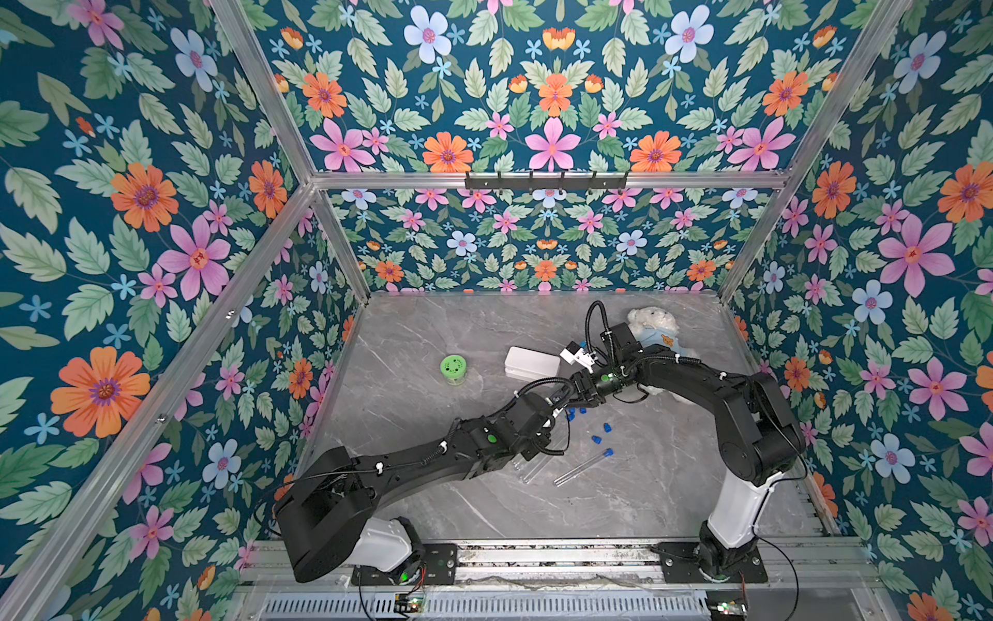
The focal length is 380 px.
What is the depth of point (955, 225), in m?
0.603
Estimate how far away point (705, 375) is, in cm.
58.1
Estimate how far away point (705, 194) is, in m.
0.998
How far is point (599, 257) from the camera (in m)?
1.165
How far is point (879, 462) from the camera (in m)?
0.742
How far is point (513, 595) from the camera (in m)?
0.723
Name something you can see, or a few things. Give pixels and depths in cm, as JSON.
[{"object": "green lidded small jar", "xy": [453, 367], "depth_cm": 99.3}, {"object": "white ventilation grille", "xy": [570, 605], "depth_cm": 71.4}, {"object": "black hook rail", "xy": [530, 181], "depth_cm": 93.8}, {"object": "aluminium front rail frame", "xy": [864, 568], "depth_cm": 75.9}]
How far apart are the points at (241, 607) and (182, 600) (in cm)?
12.9
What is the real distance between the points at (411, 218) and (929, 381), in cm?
115.5
